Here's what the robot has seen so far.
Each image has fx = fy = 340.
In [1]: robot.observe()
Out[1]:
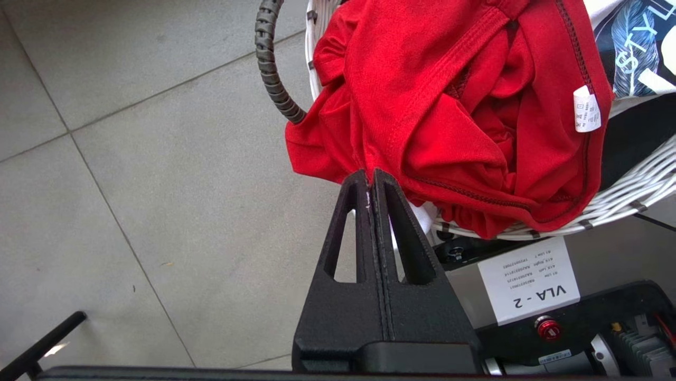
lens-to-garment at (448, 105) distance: 20.2 centimetres.
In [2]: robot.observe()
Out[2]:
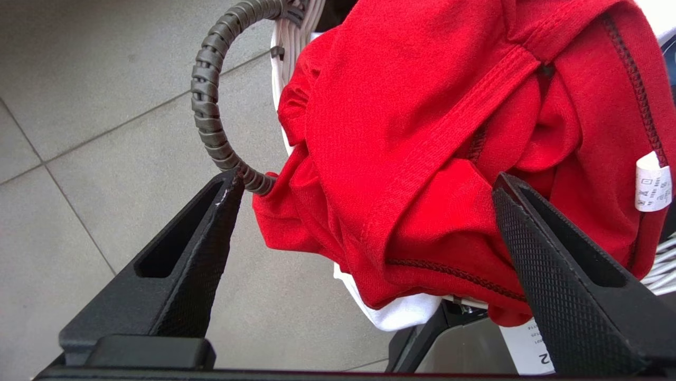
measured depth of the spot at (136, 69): 53.9 centimetres.
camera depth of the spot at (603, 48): 13.8 centimetres.
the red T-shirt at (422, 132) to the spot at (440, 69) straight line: 2.7 centimetres.
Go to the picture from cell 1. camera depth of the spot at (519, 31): 21.1 centimetres.
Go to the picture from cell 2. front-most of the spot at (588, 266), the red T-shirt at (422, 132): The spot at (588, 266).
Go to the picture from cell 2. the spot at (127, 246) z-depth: 62.3 centimetres.
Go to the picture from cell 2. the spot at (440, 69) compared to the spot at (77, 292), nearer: The spot at (440, 69).
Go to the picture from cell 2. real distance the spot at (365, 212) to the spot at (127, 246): 62.1 centimetres.
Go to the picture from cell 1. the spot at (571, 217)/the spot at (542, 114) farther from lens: The spot at (571, 217).
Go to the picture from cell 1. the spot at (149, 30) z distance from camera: 58.9 centimetres.
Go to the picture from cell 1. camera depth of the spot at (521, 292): 41.7 centimetres.
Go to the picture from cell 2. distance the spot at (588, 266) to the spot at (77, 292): 82.5 centimetres.
